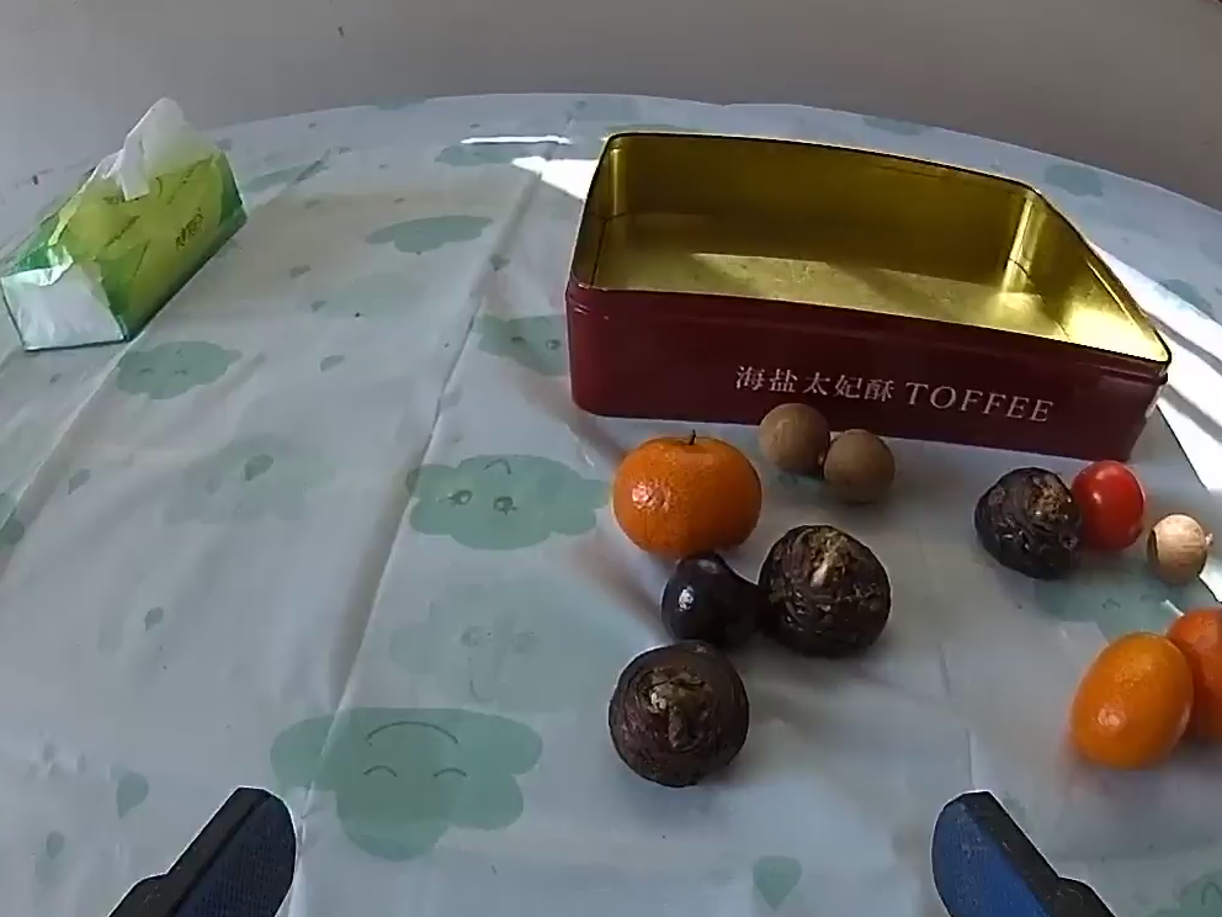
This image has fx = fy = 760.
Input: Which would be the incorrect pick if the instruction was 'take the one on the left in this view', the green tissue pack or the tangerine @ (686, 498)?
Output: The tangerine.
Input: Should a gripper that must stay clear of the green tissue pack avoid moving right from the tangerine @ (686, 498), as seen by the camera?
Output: No.
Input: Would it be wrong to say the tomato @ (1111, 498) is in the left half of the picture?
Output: Yes.
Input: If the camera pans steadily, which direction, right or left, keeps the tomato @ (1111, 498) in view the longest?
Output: Right.
